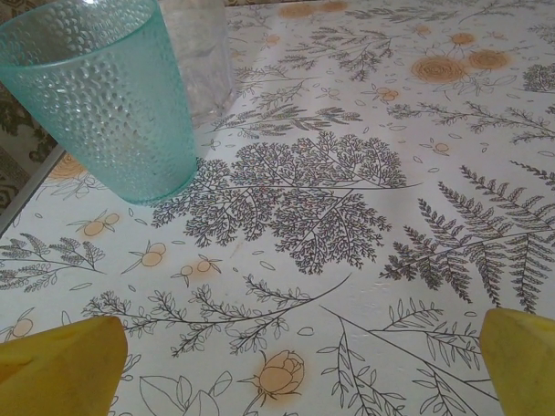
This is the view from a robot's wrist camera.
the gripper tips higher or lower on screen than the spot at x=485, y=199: lower
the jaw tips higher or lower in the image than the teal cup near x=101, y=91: lower
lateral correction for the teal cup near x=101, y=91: left
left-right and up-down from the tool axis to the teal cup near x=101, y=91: left 8.3 centimetres, then up 4.9 centimetres
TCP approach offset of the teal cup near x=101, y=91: 8.3 centimetres
